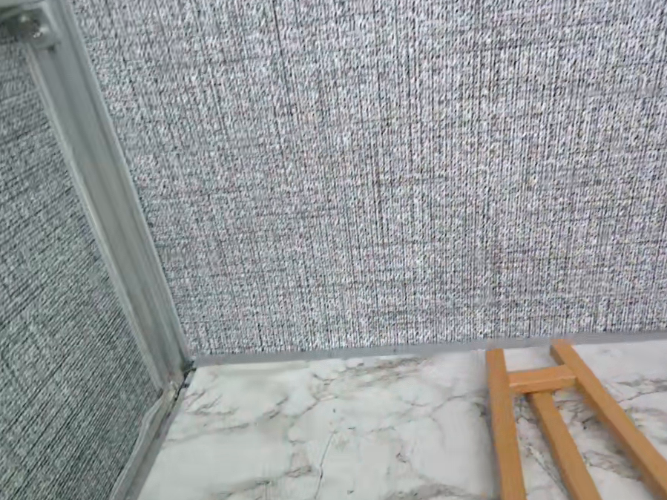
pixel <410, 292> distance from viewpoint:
58.9 cm
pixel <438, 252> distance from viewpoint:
56.8 cm
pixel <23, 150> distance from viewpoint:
46.2 cm
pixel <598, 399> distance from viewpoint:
43.3 cm
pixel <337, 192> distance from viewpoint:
55.1 cm
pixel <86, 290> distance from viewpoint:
51.8 cm
